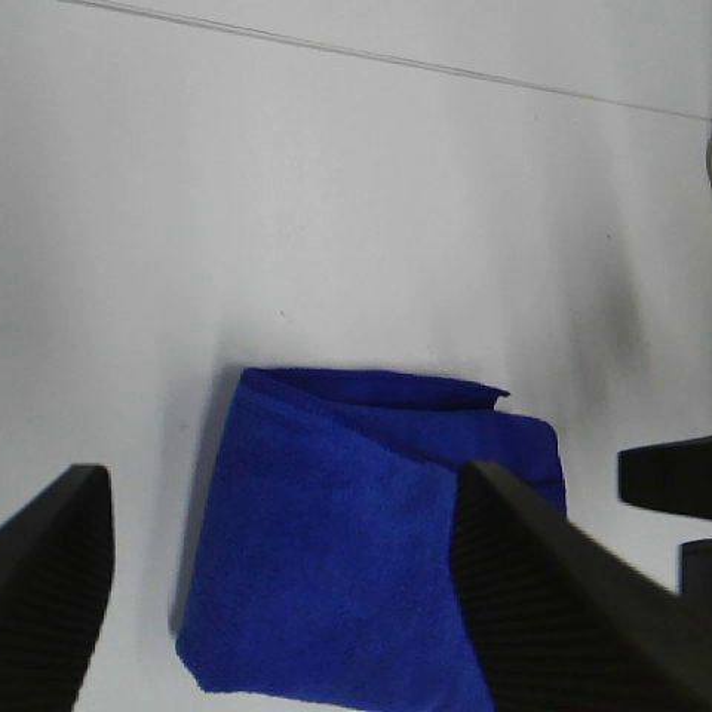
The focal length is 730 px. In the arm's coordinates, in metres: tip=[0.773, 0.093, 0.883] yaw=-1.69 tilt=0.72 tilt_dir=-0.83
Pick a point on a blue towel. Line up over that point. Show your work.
Blue towel: pixel (322, 601)
Where the gripper would land: (47, 473)
Offset right in the picture ~ 0.086 m
Offset up in the picture ~ -0.043 m
Picture right, in the arm's axes = (cos(yaw), sin(yaw)) = (cos(-1.69), sin(-1.69)) = (-0.119, -0.993)
Picture up, in the arm's axes = (-sin(yaw), cos(yaw)) = (0.993, -0.119)
Move = offset right * picture right + offset up * picture up = 0.086 * (-0.119, -0.993) + (-0.043) * (0.993, -0.119) = (-0.053, -0.080) m
New position = tip + move = (0.773, 0.093) + (-0.053, -0.080) = (0.720, 0.013) m
Length of the move = sqrt((-0.053)**2 + (-0.080)**2) = 0.096 m
Lined up already (within 0.02 m)? 0.096 >= 0.02, so no
